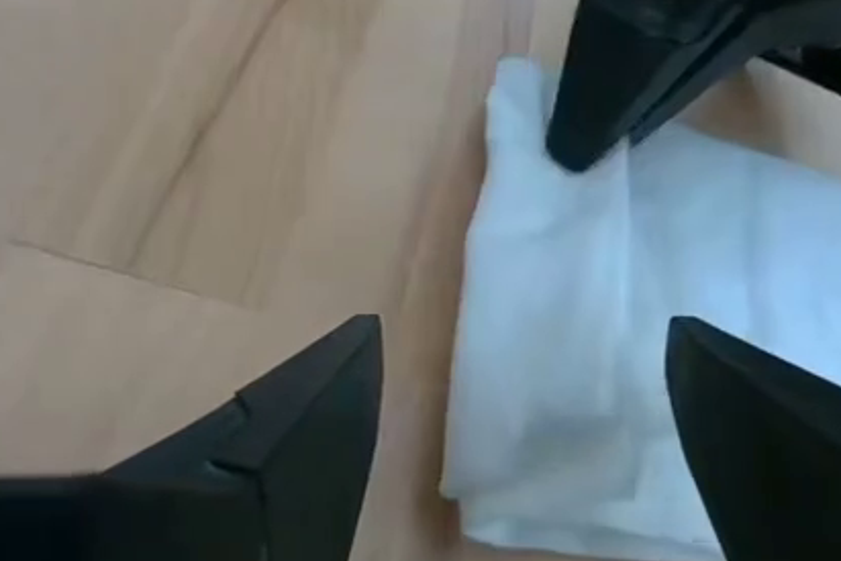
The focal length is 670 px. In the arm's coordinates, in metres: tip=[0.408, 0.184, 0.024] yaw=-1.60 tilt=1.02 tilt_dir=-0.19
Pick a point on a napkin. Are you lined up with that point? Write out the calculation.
Napkin: at (586, 409)
Going straight down, the gripper lands at: (480, 401)
Gap right in the image ≈ 0.023 m
Gap up in the image ≈ 0.001 m
Image right, in the arm's axes = (cos(yaw), sin(yaw)) = (cos(-1.60), sin(-1.60)) = (-0.029, -1.000)
Image up, in the arm's axes = (-sin(yaw), cos(yaw)) = (1.000, -0.029)
Move = gap right × image right + gap up × image up = 0.023 × (-0.029, -1.000) + 0.001 × (1.000, -0.029) = (0.000, -0.023) m
Target = tip + move = (0.408, 0.184) + (0.000, -0.023) = (0.408, 0.161) m
Length of the move = √(0.000² + (-0.023)²) = 0.023 m
Lined up (within 0.02 m)? 0.023 ≥ 0.02, so no
